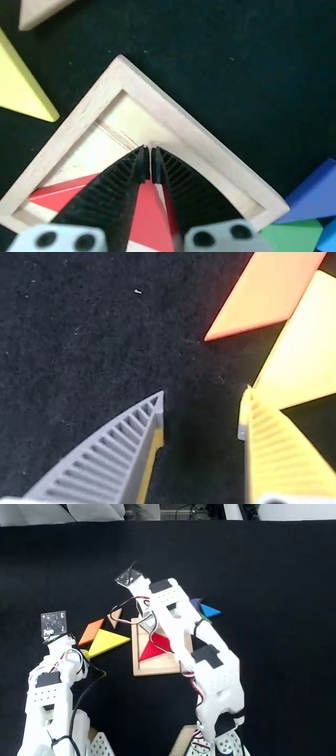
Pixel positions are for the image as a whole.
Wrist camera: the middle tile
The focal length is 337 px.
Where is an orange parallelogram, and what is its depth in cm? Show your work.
Position in the image: (276, 276)
Edges: (248, 263), (302, 295)
Apparent span = sqrt((302 - 248)^2 + (295 - 263)^2) = 63 px
Real span ≈ 2.6 cm
Depth = focal length * real span / apparent span = 337 * 2.6 / 63 = 13.9 cm
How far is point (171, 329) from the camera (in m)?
0.142
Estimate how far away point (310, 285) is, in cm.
13.8
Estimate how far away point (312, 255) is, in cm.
14.1
